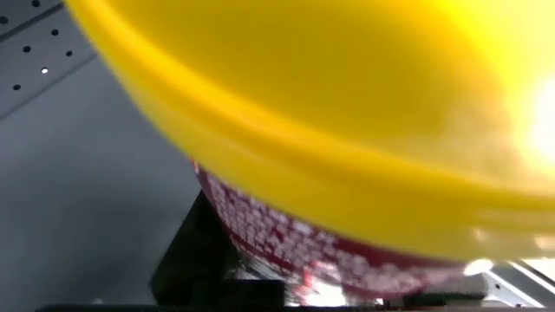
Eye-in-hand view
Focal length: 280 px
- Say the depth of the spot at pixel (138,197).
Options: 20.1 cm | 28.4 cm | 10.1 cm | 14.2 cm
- 20.1 cm
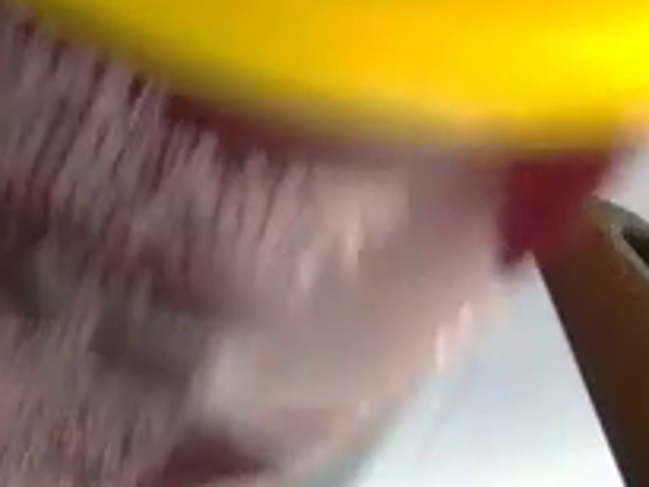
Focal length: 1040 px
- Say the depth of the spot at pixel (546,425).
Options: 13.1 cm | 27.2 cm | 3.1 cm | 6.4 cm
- 27.2 cm
